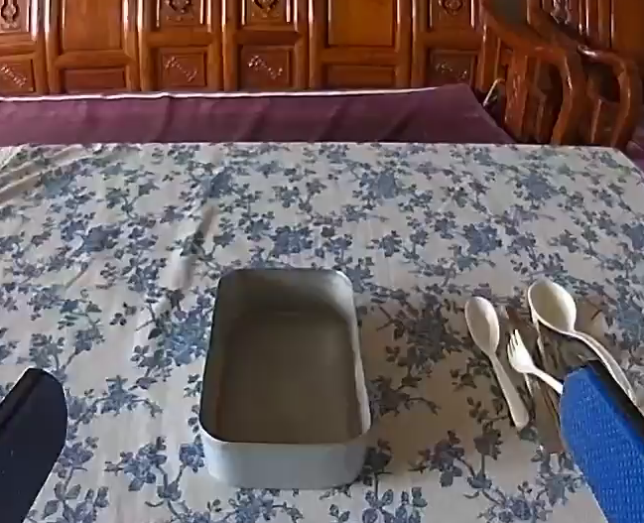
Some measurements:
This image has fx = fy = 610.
Does the spot at (x=286, y=301) or the spot at (x=113, y=446) sit farther from the camera?
Answer: the spot at (x=286, y=301)
Locate an empty grey metal box with one point.
Answer: (x=285, y=379)
From the camera's point of view, is the spot at (x=161, y=50) more than 300 centimetres away? Yes or no?
Answer: no
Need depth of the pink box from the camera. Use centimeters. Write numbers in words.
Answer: pink box not found
